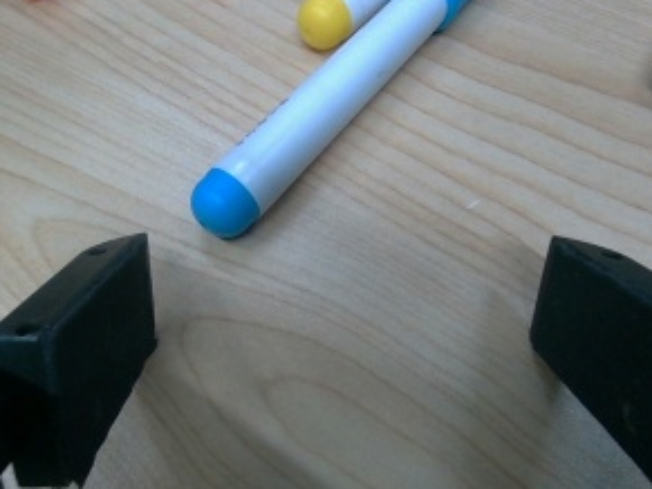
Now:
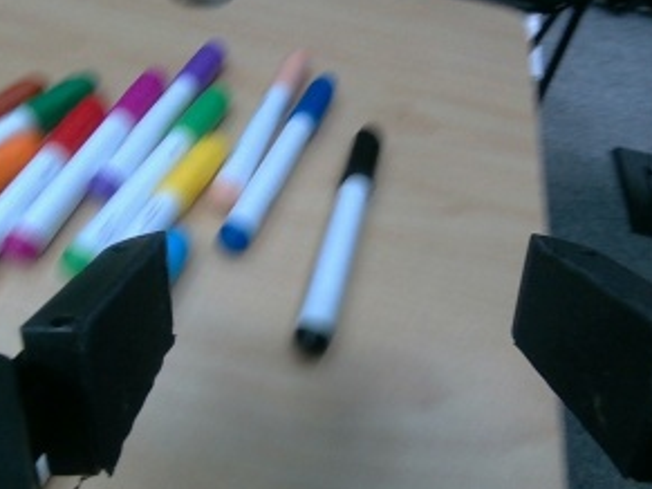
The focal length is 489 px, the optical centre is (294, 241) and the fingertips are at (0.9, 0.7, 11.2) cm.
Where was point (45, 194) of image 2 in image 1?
out of view
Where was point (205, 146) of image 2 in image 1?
out of view
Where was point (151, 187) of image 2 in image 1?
out of view
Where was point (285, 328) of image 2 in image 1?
[643, 59]
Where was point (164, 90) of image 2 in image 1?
out of view
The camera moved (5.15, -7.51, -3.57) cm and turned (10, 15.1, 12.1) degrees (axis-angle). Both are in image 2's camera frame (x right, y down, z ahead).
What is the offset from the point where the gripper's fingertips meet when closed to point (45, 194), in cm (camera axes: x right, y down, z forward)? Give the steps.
Match in image 1: out of view, so can't triangulate
Depth by eye ≈ 21.3 cm
Right of the camera = (x - centre x) · depth / focal length = (45 - 294) · 21.3 / 489 = -10.8 cm
Down from the camera = (y - centre y) · depth / focal length = (194 - 241) · 21.3 / 489 = -2.0 cm
Offset = (right, down, depth) - fingertips = (-10.8, -2.0, 21.3) - (0.9, 0.7, 11.2) = (-11.7, -2.7, 10.1) cm
Is that point where the fingertips would close? no
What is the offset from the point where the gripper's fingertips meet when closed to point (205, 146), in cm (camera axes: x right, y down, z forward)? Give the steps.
Match in image 1: out of view, so can't triangulate
Depth by eye ≈ 23.9 cm
Right of the camera = (x - centre x) · depth / focal length = (205 - 294) · 23.9 / 489 = -4.3 cm
Down from the camera = (y - centre y) · depth / focal length = (146 - 241) · 23.9 / 489 = -4.6 cm
Offset = (right, down, depth) - fingertips = (-4.3, -4.6, 23.9) - (0.9, 0.7, 11.2) = (-5.2, -5.3, 12.7) cm
Is that point where the fingertips would close? no
